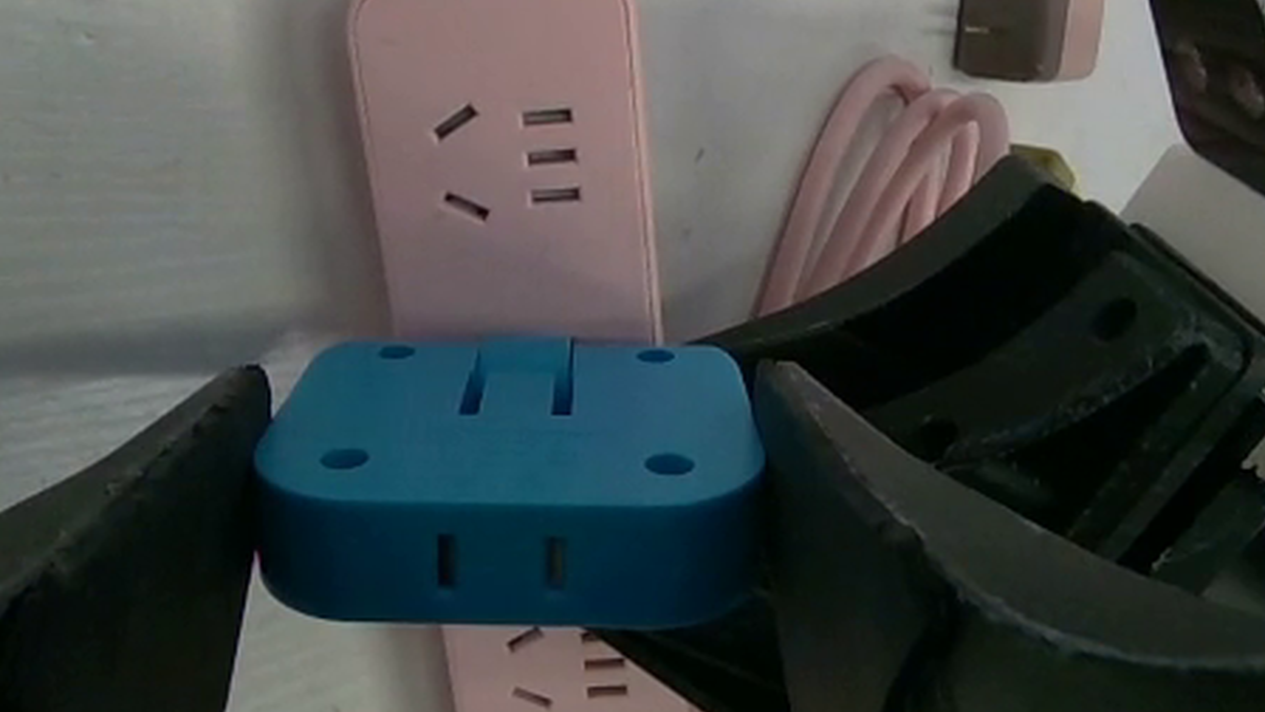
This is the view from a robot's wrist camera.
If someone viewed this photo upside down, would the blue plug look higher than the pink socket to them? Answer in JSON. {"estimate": "yes"}
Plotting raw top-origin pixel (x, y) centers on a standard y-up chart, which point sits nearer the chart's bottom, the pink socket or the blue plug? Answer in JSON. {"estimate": "the pink socket"}
